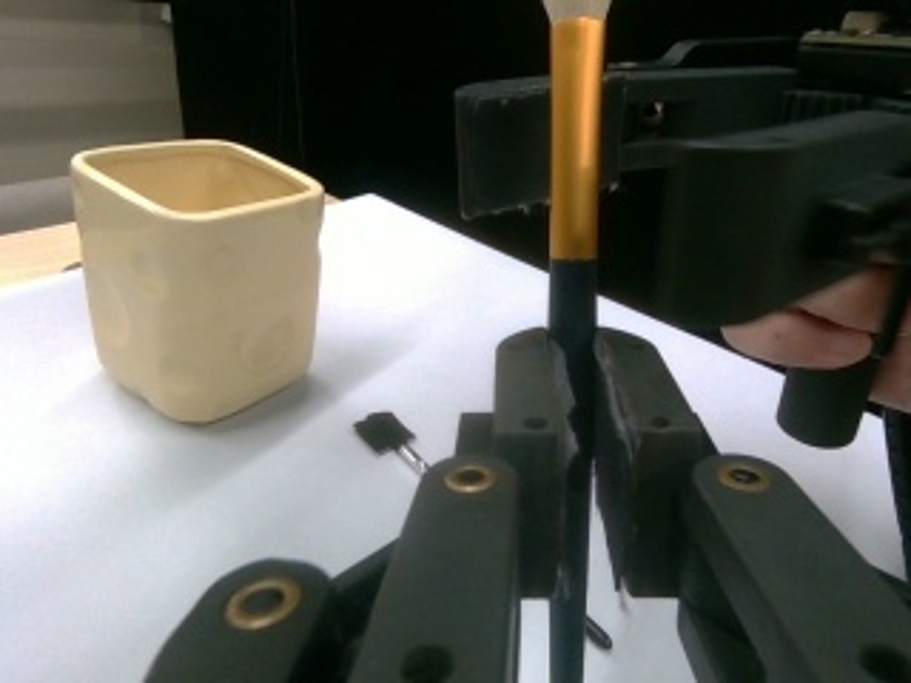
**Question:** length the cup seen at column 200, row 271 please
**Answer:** about 0.138m

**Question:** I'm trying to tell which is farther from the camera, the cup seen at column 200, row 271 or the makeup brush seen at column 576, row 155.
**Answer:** the cup

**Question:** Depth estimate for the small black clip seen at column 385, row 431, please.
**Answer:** about 0.320m

